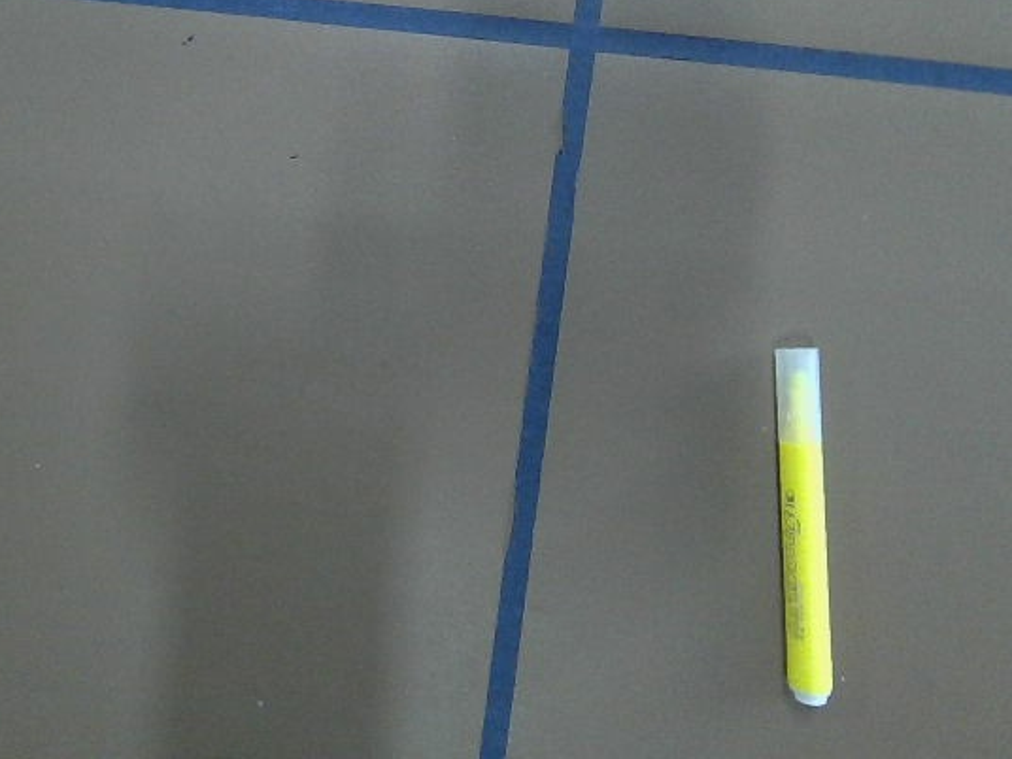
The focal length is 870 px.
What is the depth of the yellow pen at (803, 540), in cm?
32.9
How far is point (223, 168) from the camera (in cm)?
35.7
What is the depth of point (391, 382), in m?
0.349
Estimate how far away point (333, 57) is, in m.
0.355
